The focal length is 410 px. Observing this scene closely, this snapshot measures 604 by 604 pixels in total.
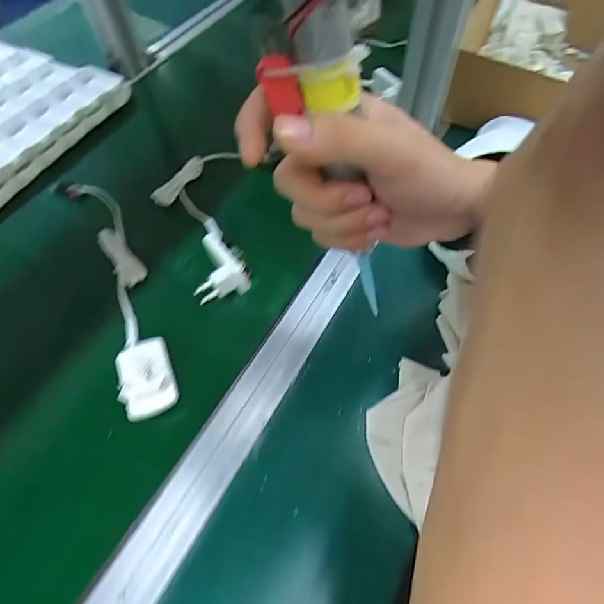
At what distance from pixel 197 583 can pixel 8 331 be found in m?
0.350

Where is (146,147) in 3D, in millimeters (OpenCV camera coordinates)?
(-243, -242, 637)

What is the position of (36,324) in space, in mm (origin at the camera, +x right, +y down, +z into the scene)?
(-313, 27, 479)

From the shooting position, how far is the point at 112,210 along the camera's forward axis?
0.460 metres

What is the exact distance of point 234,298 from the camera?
40.4 centimetres

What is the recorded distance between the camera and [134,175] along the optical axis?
61.8cm

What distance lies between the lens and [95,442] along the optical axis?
476 millimetres

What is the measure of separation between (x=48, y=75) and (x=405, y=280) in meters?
0.556

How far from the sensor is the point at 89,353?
0.490m

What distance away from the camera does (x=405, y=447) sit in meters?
0.306

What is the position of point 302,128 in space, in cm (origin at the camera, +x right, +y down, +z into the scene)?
(0.0, -7.5, 17.6)

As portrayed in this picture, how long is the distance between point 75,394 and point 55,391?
0.071ft

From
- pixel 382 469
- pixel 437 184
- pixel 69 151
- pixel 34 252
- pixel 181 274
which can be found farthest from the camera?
pixel 69 151

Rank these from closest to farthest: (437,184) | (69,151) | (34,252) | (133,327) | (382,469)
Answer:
(437,184)
(382,469)
(133,327)
(34,252)
(69,151)

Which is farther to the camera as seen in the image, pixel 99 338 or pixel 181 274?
pixel 99 338

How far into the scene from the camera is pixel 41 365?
0.479m

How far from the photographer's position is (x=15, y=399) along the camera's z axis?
0.464 m

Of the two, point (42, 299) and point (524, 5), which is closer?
point (42, 299)

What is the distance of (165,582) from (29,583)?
221mm

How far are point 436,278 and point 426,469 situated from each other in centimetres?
19.6

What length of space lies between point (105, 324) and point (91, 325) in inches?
0.65

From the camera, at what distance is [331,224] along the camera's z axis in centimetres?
22.1

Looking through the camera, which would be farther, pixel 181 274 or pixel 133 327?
pixel 181 274
